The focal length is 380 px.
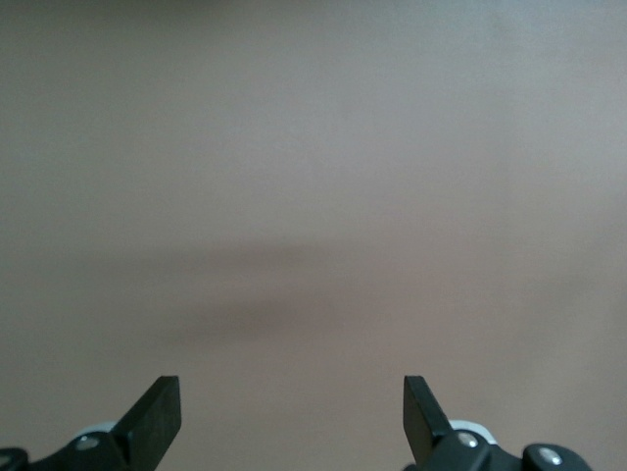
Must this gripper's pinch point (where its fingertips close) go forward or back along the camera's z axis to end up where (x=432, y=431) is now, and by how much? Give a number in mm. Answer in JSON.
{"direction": "back", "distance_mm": 52}

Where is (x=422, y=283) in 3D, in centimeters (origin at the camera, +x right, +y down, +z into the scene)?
(15.0, 6.1, 53.4)

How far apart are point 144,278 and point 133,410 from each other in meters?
0.397

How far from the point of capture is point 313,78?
0.480 meters

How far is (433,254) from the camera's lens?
20.90 inches

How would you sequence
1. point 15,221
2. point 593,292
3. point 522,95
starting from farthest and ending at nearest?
point 593,292
point 522,95
point 15,221

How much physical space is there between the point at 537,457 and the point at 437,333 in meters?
0.475

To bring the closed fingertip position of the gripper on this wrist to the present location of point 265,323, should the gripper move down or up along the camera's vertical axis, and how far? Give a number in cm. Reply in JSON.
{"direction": "down", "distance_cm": 5.0}

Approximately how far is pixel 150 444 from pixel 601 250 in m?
0.654

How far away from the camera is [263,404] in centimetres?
52.7

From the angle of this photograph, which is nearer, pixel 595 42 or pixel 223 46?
pixel 223 46

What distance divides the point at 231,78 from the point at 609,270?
61.0 cm

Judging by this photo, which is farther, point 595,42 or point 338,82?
point 595,42

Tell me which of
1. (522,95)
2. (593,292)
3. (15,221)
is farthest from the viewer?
(593,292)

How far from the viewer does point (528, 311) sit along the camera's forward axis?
1.842 ft

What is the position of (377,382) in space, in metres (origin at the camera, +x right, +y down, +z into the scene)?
(0.088, 0.205, 0.545)

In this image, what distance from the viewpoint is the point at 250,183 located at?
0.487 m

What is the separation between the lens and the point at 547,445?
0.097m

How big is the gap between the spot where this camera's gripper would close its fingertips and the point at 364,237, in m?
0.365

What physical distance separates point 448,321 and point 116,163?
1.614 ft

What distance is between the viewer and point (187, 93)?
46.4cm

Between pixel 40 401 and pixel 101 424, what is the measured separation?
8.1 cm

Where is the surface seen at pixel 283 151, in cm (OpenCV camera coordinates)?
(-4.2, -11.3, 48.7)

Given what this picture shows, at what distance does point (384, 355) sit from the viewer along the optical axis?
21.30 inches

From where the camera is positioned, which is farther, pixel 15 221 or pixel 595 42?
pixel 595 42

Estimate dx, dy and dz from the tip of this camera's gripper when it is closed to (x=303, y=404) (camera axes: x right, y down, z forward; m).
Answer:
(-0.008, 0.170, 0.370)

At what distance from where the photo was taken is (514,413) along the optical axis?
22.86 inches
